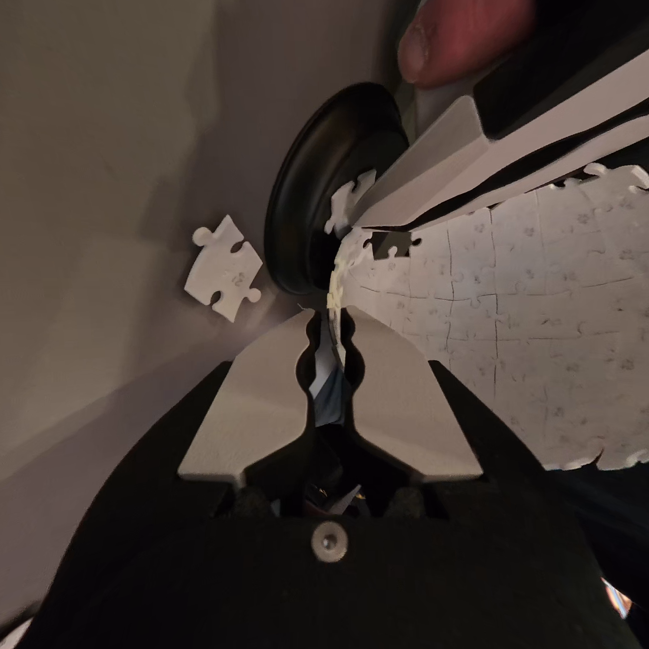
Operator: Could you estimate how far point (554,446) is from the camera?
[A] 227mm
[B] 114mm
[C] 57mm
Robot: [B] 114mm
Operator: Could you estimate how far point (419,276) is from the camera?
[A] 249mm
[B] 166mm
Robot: [B] 166mm
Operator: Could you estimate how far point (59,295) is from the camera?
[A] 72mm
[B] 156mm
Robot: [A] 72mm
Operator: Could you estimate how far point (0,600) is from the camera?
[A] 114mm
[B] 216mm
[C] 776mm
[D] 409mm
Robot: [A] 114mm
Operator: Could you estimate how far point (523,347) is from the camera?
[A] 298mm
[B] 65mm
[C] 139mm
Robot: [C] 139mm
